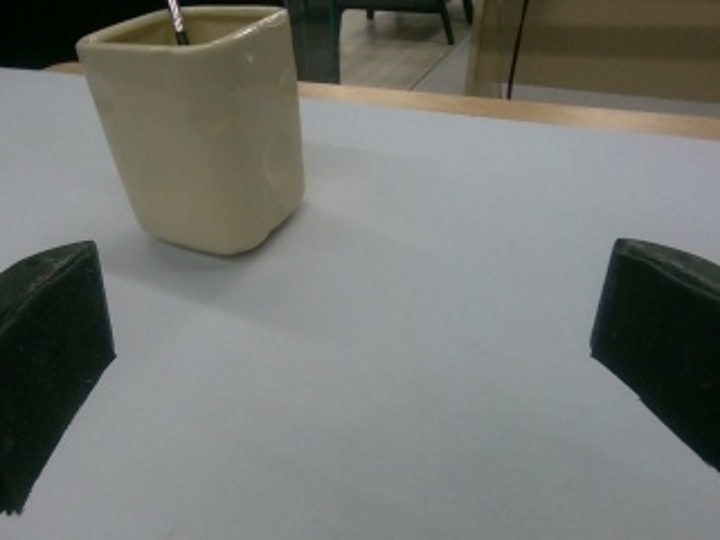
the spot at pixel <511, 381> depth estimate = 8 in
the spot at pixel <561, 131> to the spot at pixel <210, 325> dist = 12 in
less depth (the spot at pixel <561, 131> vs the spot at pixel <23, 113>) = the spot at pixel <561, 131>
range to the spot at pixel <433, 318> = 9 in
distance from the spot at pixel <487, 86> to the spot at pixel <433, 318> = 59 in
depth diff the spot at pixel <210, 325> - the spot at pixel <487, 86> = -52 in
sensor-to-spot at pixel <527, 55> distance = 57 in
